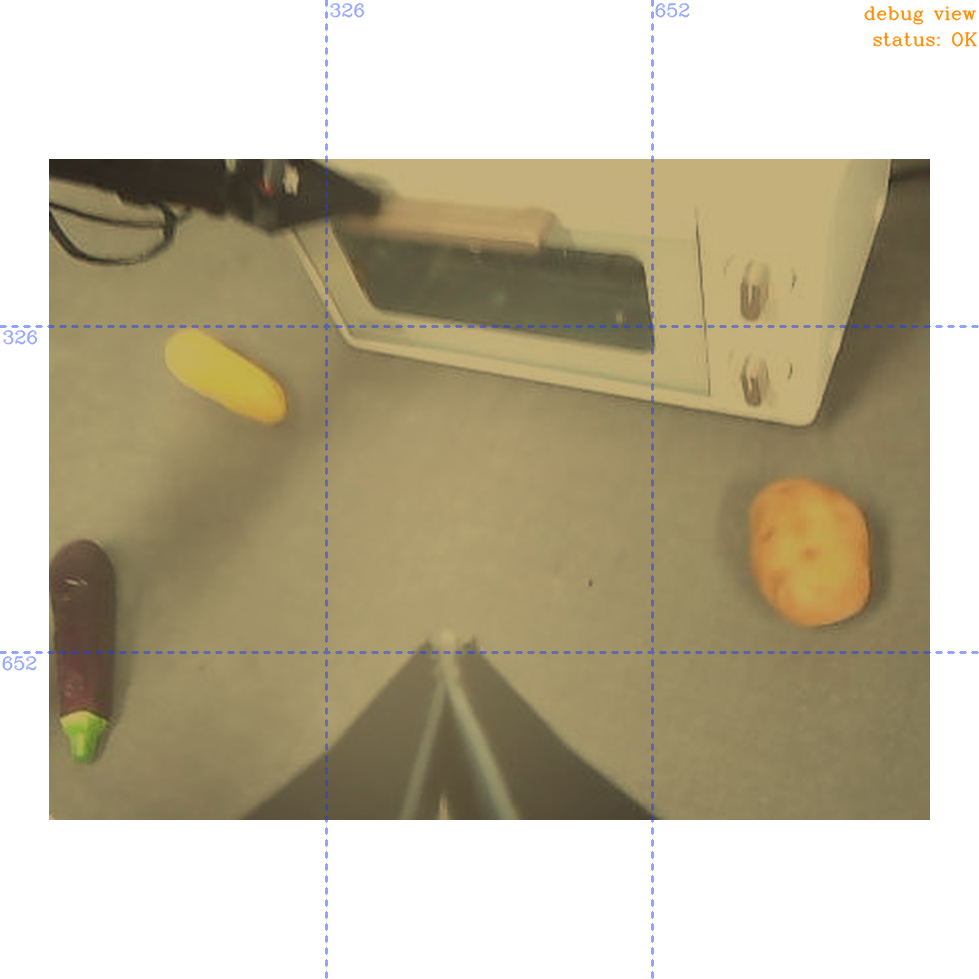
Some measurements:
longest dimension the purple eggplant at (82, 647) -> ~15.9 cm
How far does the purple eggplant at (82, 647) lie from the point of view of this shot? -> ~61.9 cm
